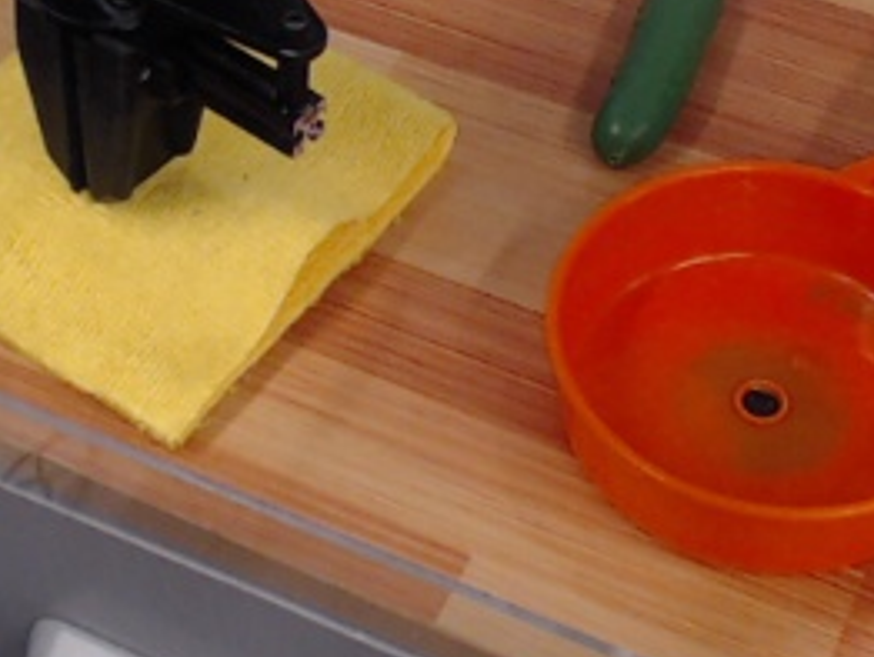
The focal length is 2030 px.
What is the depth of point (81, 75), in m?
0.428
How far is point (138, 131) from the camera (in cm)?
41.2
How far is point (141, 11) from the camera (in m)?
0.403
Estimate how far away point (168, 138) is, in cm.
43.7
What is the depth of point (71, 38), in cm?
41.8
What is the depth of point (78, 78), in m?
0.427
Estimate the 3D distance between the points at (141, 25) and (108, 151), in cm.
3.5
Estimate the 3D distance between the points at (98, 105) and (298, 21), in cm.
5.4
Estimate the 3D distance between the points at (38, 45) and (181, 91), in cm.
3.1
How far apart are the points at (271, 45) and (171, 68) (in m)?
0.034
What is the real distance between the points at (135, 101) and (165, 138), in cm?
3.2
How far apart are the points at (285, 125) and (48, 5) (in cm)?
5.7
